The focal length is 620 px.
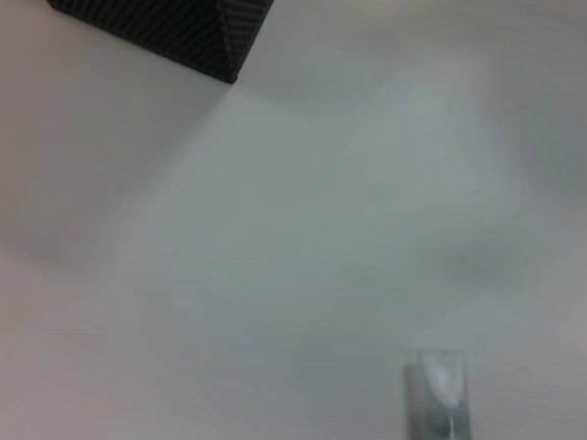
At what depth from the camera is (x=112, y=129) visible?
0.690 feet

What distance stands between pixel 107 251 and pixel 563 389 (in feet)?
0.490

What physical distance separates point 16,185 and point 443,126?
0.470 feet

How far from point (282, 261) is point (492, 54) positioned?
0.101 metres

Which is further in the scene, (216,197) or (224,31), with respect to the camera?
(216,197)

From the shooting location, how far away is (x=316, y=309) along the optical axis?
196 millimetres

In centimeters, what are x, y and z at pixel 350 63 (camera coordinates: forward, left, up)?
(21.4, -2.0, 5.4)

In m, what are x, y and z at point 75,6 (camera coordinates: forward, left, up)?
(0.205, 0.071, 0.070)

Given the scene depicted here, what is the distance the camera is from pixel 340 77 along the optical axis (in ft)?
0.700

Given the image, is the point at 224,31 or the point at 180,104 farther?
the point at 180,104

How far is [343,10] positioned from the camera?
21.9 cm

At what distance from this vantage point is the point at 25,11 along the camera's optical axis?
0.721 ft

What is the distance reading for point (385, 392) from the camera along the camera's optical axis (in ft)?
0.626

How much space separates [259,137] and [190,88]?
0.029 metres

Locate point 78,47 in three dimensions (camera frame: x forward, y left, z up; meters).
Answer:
(0.217, 0.074, 0.060)

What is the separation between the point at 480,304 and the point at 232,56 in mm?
111

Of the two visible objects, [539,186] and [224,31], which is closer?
[224,31]

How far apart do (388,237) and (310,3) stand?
0.287 feet

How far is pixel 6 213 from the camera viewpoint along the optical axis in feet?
0.671

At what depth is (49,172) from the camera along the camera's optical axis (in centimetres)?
20.7

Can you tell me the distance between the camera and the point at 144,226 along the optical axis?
203mm
